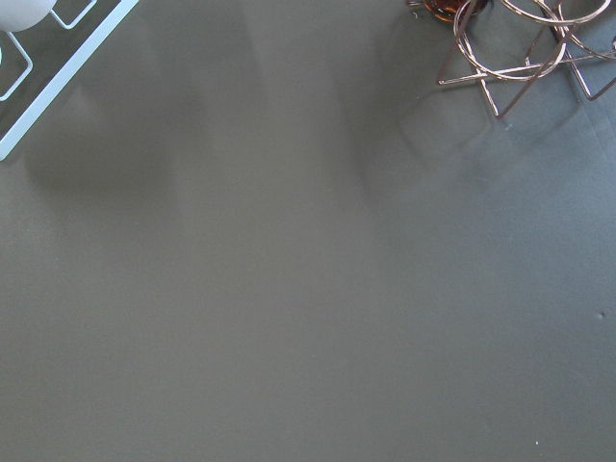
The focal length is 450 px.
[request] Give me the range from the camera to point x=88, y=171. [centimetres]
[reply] approximately 36.3 centimetres
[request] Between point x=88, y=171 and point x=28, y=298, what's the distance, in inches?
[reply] approximately 4.2 inches
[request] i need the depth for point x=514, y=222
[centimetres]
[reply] approximately 36.3 centimetres
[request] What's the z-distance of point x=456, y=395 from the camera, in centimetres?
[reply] approximately 32.2 centimetres
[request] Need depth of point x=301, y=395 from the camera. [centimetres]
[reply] approximately 31.8 centimetres
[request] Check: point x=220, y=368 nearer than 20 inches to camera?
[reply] yes
